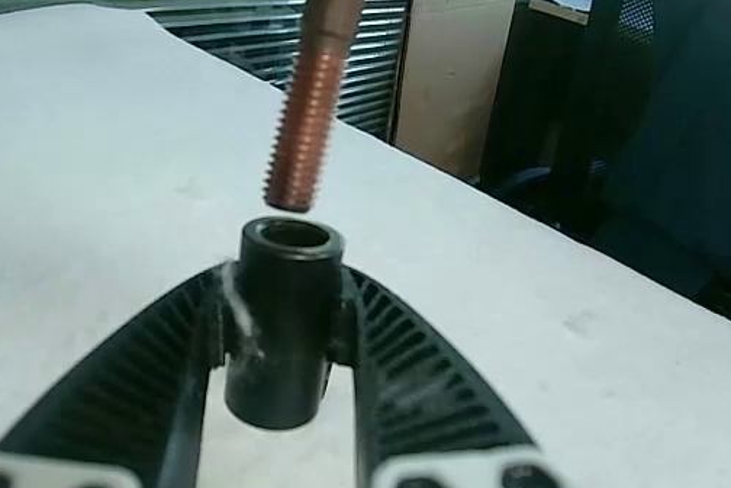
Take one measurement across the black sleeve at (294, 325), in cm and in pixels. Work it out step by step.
Real size ≈ 2.2 cm
Opposite edges: (225, 317), (336, 330)
Size in pixels = √((336 − 225)² + (330 − 317)²) = 112 px
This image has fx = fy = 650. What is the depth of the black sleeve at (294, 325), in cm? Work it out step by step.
Depth = focal length × real size / size in pixels = 650 × 2.2 / 112 = 12.8 cm
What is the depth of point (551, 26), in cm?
166.4
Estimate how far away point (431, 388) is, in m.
0.100
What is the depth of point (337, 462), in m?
0.272
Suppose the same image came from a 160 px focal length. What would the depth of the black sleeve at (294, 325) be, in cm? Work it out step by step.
Depth = focal length × real size / size in pixels = 160 × 2.2 / 112 = 3.1 cm
